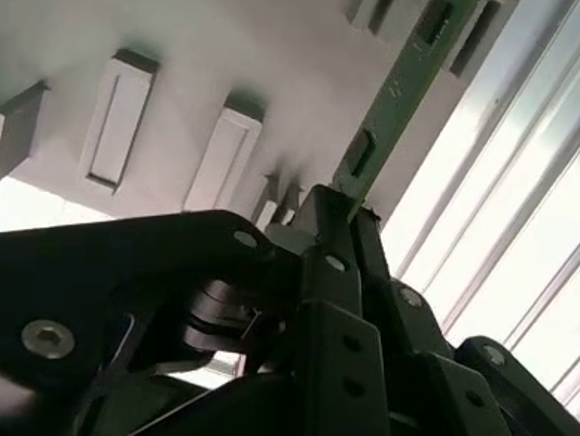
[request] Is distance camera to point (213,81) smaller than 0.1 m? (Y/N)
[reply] N
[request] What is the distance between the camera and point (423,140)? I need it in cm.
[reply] about 26 cm
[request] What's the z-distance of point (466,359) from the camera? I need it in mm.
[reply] about 115 mm
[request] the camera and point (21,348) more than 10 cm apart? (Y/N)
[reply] N
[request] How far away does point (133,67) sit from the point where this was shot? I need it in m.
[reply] about 0.24 m
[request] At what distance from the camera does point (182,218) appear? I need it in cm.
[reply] about 11 cm
